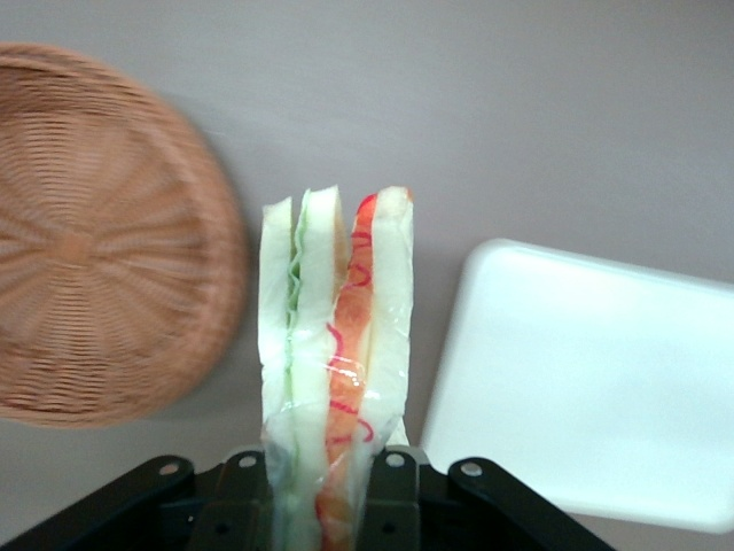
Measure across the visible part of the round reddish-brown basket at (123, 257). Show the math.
Physical size ≈ 26.7 cm
Edges: (123, 76), (123, 420)
Apparent size = 420 - 76 = 344 px
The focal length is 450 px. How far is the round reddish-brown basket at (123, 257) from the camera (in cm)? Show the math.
Depth = focal length × physical size / apparent size = 450 × 26.7 / 344 = 34.9 cm
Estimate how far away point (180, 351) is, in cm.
37.7
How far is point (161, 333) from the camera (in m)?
0.39
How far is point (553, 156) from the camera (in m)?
0.40
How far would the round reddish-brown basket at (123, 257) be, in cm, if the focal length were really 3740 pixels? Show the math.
Depth = focal length × physical size / apparent size = 3740 × 26.7 / 344 = 290.3 cm
